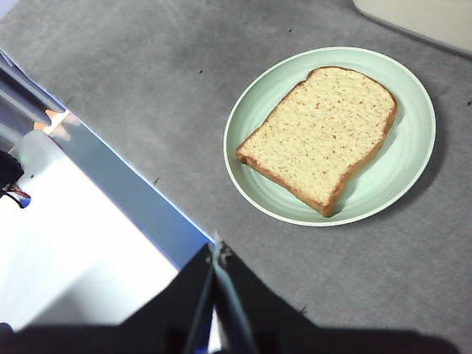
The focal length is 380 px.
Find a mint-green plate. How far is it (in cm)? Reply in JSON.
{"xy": [404, 156], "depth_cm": 35.1}
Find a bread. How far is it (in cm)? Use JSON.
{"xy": [328, 127], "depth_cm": 37.3}
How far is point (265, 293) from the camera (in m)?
0.09
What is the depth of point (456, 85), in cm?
36.8
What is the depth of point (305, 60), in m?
0.41
